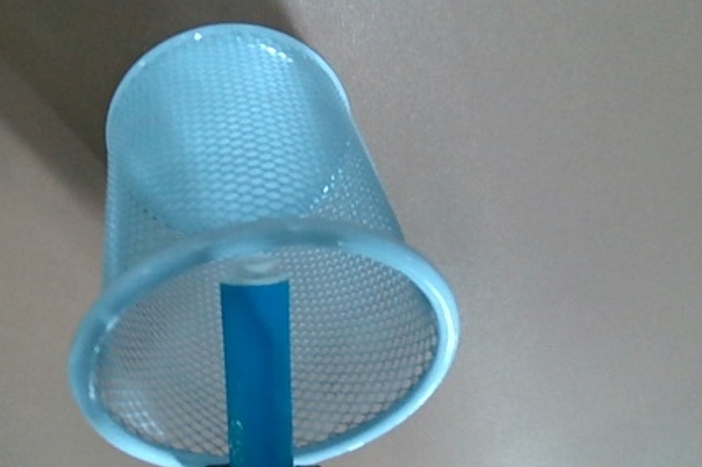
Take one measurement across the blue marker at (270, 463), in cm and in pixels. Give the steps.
Real span ≈ 1.4 cm
Edges: (230, 464), (294, 463)
Span in the image = √((294 − 230)² + (464 − 463)²) = 64 px
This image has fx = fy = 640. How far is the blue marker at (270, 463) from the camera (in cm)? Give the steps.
Distance from the camera = focal length × real span / span in the image = 640 × 1.4 / 64 = 14.0 cm
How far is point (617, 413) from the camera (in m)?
0.386
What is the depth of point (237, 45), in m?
0.171
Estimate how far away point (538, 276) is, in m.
0.283
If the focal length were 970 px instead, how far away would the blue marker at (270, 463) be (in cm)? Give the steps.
Distance from the camera = focal length × real span / span in the image = 970 × 1.4 / 64 = 21.2 cm
